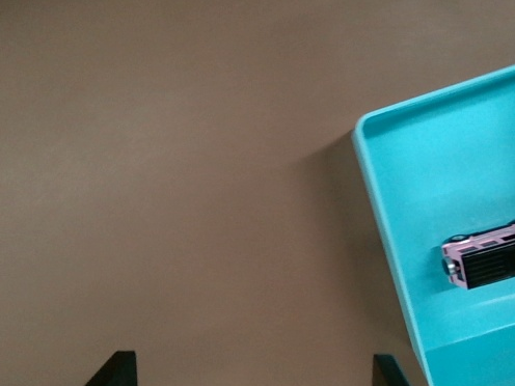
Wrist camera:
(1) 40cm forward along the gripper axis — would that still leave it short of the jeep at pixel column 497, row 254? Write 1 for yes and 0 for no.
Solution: 0
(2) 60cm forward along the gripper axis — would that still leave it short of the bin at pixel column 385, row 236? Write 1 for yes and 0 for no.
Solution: 0
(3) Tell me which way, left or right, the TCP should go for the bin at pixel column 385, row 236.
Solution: Right.
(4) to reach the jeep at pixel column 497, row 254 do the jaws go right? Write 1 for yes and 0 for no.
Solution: 1
